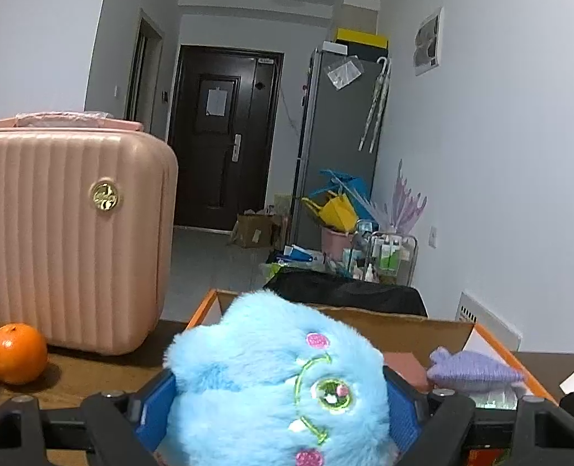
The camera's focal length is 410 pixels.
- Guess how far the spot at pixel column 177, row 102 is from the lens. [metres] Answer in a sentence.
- From where the picture was taken, the spot at pixel column 177, row 102 is about 4.476 metres away.
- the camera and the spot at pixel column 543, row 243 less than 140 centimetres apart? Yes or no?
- Yes
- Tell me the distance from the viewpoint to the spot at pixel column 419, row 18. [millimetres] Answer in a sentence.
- The z-distance from the camera to the spot at pixel column 419, row 18 is 2216 millimetres.
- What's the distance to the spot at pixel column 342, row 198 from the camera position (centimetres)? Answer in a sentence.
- The range from the camera to the spot at pixel column 342, row 198 is 262.7 centimetres.
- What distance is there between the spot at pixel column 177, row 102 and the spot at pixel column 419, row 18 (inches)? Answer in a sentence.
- A string stretched from the spot at pixel column 177, row 102 to the spot at pixel column 419, row 18 would measure 120.4 inches.
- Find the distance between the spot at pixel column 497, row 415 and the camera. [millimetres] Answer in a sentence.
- The range from the camera to the spot at pixel column 497, row 415 is 89 millimetres.
